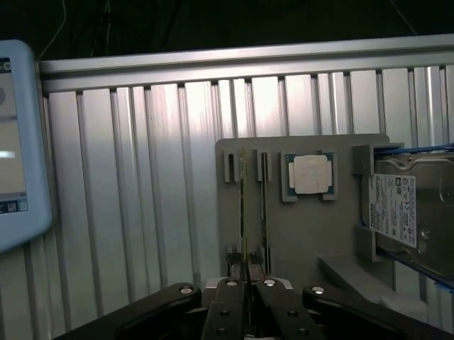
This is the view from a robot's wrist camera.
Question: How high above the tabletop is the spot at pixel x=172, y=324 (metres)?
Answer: 0.238 m

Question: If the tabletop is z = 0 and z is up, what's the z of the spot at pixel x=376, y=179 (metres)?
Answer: 0.048 m

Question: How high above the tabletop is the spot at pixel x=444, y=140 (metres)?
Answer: 0.000 m

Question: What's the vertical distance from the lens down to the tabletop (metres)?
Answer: 0.331 m

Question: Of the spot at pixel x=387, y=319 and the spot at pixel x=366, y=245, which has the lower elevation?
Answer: the spot at pixel x=366, y=245

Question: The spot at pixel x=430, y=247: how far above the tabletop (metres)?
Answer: 0.118 m

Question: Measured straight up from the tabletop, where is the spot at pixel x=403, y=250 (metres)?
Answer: 0.085 m

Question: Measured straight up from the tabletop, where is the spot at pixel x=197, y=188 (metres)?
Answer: 0.000 m

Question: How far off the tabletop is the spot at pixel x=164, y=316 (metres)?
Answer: 0.242 m

